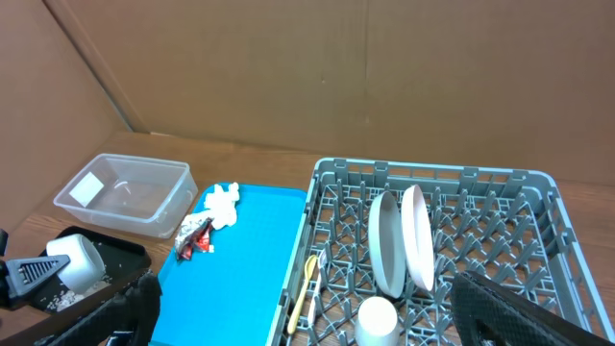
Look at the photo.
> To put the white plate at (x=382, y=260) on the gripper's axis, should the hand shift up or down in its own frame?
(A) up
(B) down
B
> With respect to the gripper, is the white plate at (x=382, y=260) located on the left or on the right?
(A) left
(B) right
B
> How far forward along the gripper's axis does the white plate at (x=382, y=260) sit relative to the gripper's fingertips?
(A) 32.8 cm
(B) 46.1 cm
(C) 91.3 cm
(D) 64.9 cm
A
